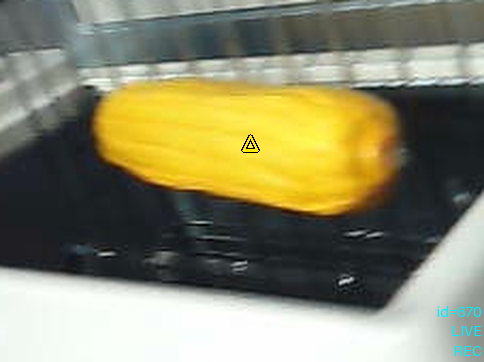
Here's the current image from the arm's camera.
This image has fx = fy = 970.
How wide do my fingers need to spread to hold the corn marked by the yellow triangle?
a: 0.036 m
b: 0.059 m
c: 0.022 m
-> a
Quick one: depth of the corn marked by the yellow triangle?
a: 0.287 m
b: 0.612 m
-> a
